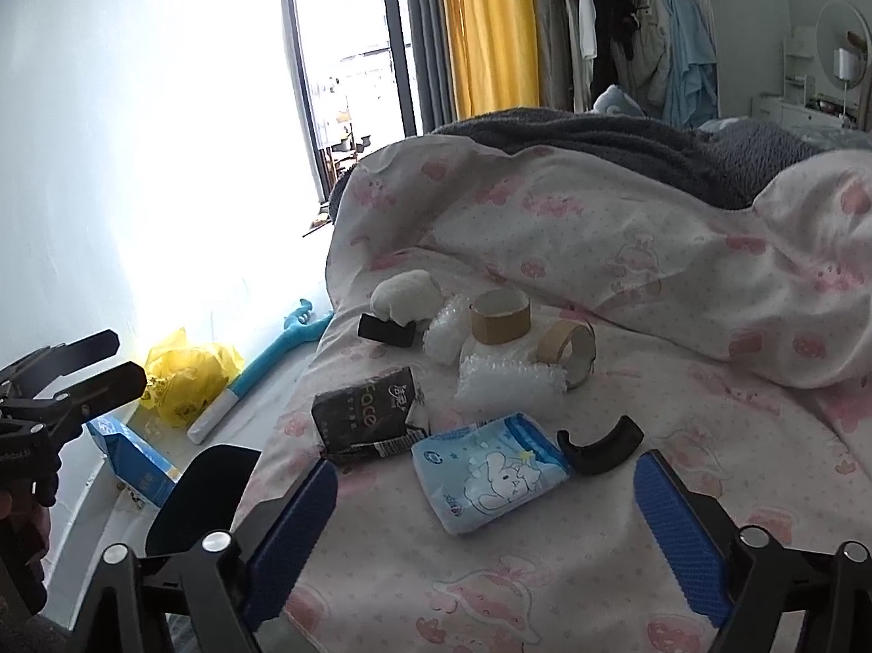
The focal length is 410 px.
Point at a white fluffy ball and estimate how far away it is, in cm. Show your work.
Pixel: (407, 294)
Opposite edges: (370, 305), (442, 293)
Apparent size = sqrt((442 - 370)^2 + (305 - 293)^2) = 73 px
Real size ≈ 6.1 cm
Distance from the camera = focal length * real size / apparent size = 410 * 6.1 / 73 = 34.3 cm
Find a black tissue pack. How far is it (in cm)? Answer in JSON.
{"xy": [368, 420], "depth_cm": 24.2}
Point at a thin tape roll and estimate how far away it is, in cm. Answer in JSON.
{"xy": [568, 347], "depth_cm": 27.8}
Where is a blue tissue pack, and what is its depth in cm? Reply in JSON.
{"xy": [493, 472], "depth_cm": 20.6}
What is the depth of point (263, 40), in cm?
139.6
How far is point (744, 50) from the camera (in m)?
1.491
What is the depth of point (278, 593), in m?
0.067
